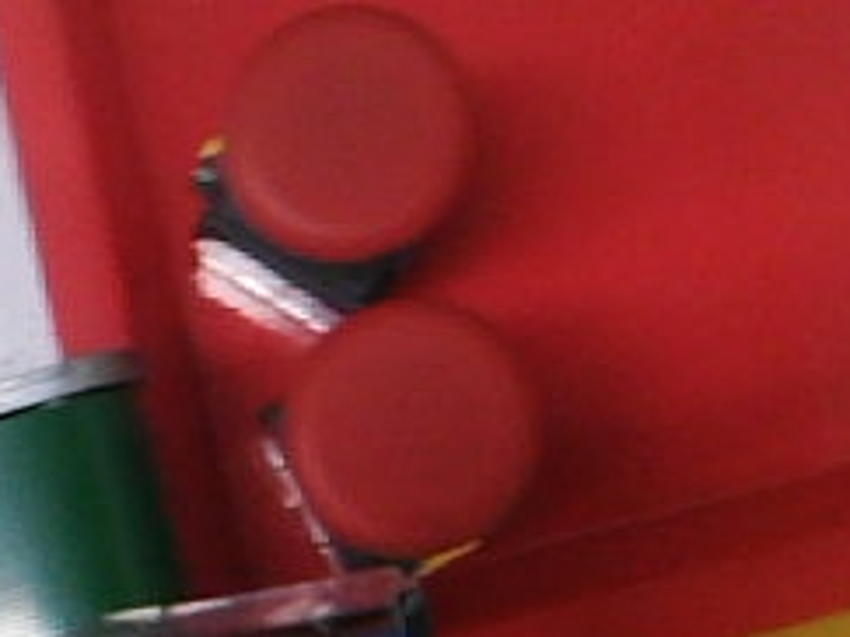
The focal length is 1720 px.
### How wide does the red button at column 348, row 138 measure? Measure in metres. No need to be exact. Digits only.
0.04

